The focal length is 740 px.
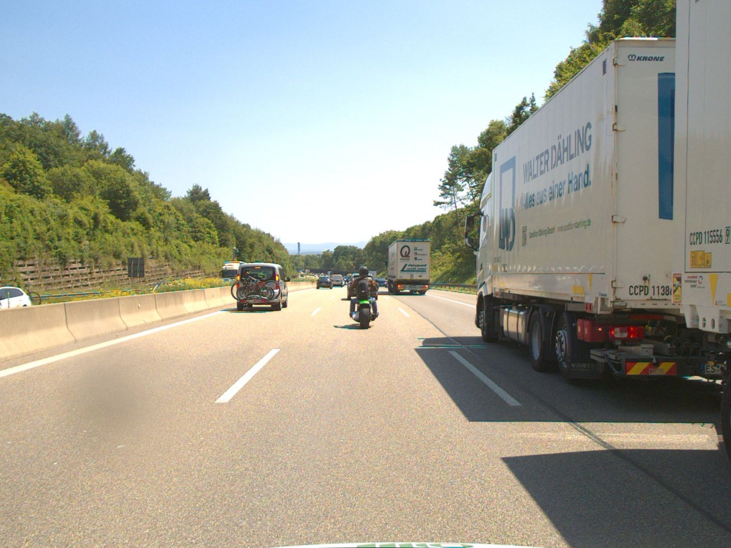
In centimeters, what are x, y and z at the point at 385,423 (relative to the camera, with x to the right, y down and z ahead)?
(21, 146, 758)

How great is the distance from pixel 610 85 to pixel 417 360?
6.18 metres

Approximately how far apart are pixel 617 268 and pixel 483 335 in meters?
10.4

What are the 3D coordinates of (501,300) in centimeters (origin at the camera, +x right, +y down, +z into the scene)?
(287, 54, 1555)

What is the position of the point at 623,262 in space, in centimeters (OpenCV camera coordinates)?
(281, -12, 800)

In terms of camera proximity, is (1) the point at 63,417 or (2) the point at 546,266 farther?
(2) the point at 546,266

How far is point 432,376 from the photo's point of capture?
1098cm

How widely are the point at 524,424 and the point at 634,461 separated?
1.53 m

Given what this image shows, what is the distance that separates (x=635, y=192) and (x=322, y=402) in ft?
13.7

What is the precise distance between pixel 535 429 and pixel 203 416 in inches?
136

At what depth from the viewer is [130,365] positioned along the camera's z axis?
1201 cm

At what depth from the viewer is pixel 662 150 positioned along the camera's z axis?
7532 millimetres

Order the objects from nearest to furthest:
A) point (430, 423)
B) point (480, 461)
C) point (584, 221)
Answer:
point (480, 461) < point (430, 423) < point (584, 221)

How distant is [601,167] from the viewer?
8.73 metres

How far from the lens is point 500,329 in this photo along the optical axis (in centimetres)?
1543

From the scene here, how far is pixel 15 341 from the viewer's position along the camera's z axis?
42.4ft

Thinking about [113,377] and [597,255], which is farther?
[113,377]

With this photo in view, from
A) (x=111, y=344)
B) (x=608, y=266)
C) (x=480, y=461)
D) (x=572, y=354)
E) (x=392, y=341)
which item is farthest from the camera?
(x=392, y=341)

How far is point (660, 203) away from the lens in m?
7.51

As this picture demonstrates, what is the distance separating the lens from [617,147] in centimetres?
818

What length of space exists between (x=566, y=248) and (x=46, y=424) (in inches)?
266

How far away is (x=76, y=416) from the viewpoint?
311 inches

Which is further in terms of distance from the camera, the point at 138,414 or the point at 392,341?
the point at 392,341
